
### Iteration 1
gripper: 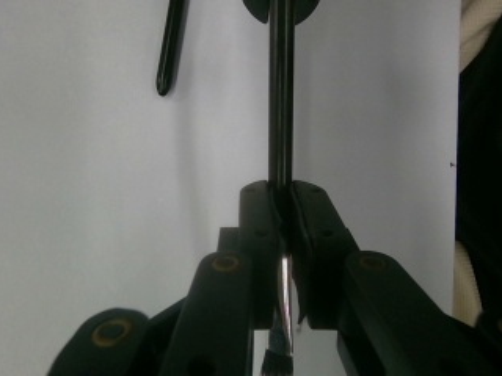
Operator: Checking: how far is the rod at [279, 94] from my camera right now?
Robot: 9.6 cm
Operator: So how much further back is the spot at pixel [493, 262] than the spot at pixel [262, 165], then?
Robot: 6.9 cm
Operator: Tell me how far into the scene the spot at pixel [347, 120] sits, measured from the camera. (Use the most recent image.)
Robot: 16.2 cm
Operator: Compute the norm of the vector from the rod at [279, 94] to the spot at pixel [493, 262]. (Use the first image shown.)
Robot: 21.9 cm

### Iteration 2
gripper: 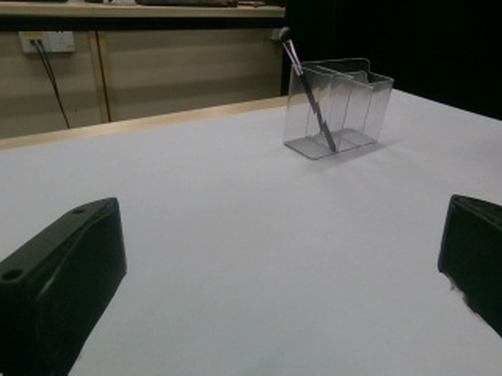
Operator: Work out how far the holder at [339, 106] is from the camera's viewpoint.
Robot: 38.8 cm
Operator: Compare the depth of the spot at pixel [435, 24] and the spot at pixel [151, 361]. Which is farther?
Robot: the spot at pixel [435, 24]
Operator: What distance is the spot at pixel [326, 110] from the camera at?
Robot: 38.0 cm
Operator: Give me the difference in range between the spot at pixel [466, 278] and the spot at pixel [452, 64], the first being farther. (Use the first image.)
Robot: 7.9 cm
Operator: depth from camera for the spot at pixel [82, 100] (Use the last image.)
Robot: 137.7 cm
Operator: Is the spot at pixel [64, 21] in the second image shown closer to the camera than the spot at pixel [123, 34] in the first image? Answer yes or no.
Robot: no
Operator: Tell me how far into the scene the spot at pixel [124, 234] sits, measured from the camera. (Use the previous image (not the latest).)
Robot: 15.7 cm
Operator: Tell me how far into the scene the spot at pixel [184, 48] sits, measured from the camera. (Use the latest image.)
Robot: 152.4 cm
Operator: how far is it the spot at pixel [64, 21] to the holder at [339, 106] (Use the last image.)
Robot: 88.2 cm
